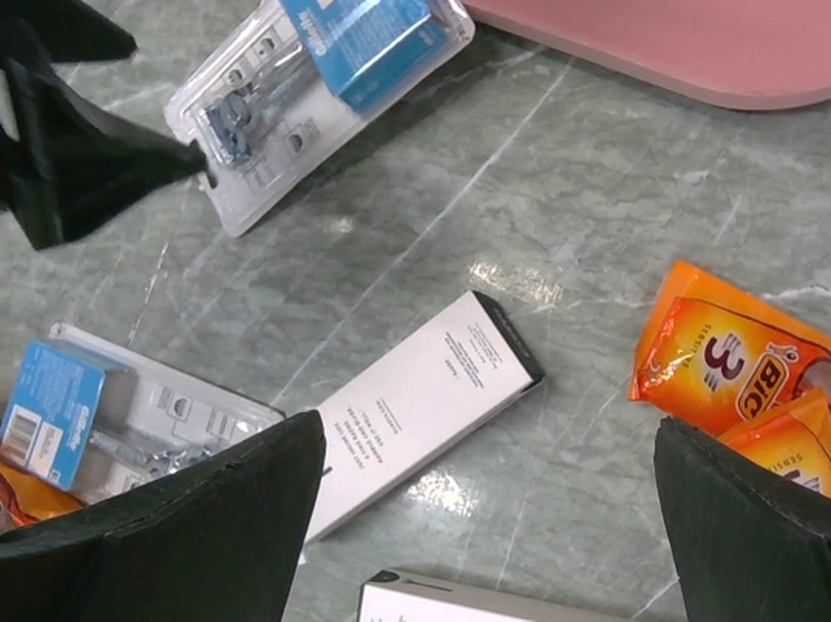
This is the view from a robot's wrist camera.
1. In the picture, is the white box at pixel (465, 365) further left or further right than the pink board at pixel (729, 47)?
Left.
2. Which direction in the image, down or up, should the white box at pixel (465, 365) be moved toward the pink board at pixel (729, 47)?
Up.
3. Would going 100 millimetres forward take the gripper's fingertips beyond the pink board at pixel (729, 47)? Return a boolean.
False
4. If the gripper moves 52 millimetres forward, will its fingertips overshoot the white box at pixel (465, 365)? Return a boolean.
False
